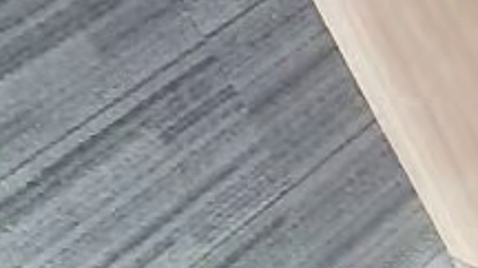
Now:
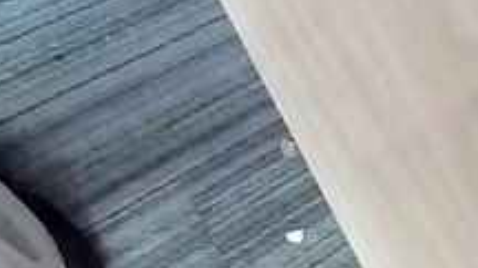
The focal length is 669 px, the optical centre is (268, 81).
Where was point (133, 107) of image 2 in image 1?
out of view
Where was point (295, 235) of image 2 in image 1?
out of view
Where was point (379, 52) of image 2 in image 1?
out of view
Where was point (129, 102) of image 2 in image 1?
out of view
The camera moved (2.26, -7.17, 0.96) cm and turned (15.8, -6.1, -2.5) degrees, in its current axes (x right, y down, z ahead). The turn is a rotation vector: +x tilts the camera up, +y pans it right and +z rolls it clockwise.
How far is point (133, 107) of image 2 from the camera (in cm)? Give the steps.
Same point in image 1: out of view, so can't triangulate
Estimated depth: about 59.6 cm
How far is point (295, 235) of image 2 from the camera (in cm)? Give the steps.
Same point in image 1: out of view, so can't triangulate
Estimated depth: about 62.1 cm
